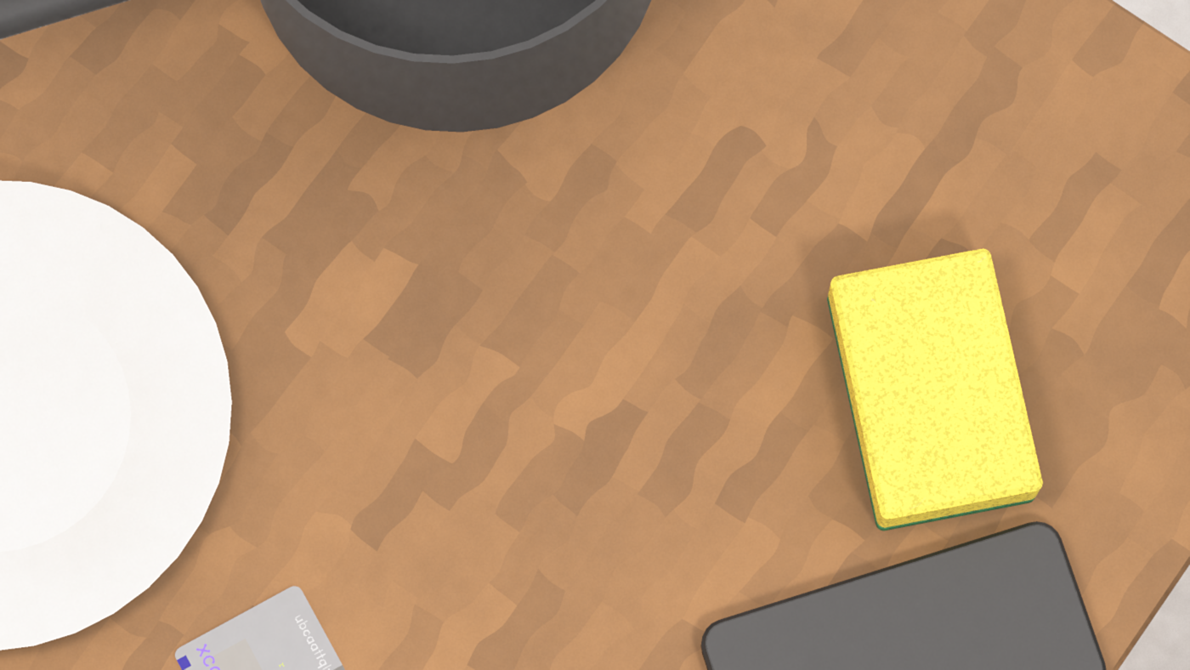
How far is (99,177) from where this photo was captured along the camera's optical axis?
1.448 m

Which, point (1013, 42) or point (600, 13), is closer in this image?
point (600, 13)

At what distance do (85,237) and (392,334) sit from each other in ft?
0.407

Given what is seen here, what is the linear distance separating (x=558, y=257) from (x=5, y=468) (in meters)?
0.228

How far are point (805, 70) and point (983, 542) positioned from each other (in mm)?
201

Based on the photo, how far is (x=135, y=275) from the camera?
1.425 m

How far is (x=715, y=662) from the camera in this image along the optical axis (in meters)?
1.394

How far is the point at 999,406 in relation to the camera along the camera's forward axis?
1398 mm

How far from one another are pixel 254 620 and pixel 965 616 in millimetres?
269

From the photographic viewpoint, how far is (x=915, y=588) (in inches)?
55.14

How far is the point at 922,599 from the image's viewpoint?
1400 mm

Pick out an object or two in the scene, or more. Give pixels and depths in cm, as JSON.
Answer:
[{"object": "sponge", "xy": [933, 389], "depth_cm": 140.0}]

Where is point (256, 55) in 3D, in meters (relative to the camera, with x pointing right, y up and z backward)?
(-0.134, 0.110, -1.460)

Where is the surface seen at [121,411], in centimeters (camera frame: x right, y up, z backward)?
(-18.2, -3.0, -142.1)

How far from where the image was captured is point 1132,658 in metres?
2.246

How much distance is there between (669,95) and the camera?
1456 millimetres
